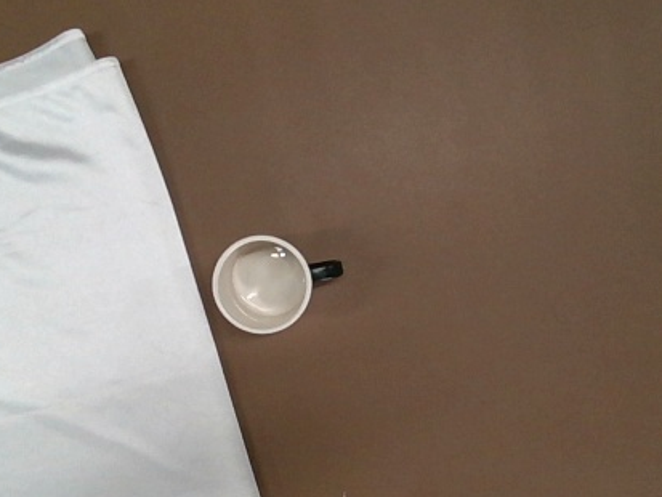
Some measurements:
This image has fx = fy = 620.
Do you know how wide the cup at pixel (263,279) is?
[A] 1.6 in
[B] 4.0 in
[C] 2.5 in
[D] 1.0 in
B
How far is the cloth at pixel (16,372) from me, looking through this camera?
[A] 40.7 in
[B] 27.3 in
B
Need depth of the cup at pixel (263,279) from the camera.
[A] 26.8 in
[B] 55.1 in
A
